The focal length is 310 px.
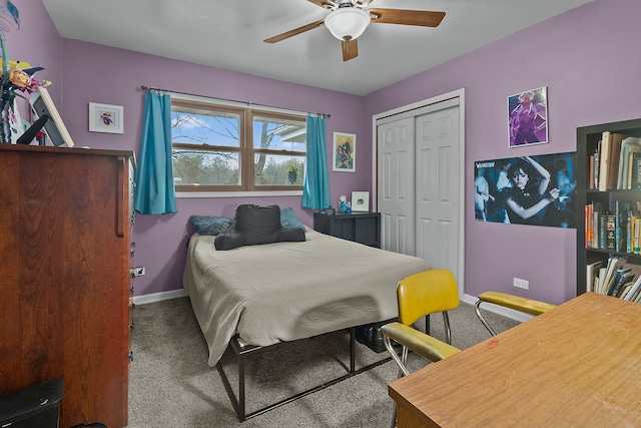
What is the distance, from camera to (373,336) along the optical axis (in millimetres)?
2225

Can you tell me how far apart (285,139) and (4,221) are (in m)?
3.22

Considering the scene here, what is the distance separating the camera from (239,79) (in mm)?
3695

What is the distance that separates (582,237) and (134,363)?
10.3 ft

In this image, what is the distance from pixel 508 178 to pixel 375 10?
75.9 inches

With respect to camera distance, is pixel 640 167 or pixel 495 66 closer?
pixel 640 167

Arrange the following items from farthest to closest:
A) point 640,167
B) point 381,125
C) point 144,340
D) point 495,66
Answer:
point 381,125 → point 495,66 → point 144,340 → point 640,167

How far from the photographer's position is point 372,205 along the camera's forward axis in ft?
15.0

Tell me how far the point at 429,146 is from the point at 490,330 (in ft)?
8.84

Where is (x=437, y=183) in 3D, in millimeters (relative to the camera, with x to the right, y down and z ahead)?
(1353, -348, 3600)

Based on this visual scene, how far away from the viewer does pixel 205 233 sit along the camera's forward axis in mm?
3314

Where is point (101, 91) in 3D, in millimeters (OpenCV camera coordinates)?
(-2133, -1191, 3025)

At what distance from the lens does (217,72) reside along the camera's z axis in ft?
11.7

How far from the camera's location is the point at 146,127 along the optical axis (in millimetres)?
3156

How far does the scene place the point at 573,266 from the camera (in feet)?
8.17

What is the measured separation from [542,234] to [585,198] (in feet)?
2.42

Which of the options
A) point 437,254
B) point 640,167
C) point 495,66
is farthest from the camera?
point 437,254

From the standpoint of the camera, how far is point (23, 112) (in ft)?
6.41

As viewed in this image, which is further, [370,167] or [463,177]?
[370,167]

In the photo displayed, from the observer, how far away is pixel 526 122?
2.74 metres

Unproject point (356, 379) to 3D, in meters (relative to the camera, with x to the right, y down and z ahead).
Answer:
(0.22, 1.02, 1.92)

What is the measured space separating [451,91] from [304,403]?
325 cm

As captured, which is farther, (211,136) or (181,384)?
(211,136)
